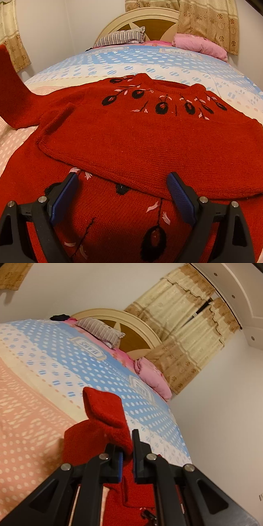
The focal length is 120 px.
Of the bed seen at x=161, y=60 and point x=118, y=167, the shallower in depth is point x=118, y=167.
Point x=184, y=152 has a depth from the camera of 130 millimeters.
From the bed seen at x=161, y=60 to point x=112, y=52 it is 388 millimeters.
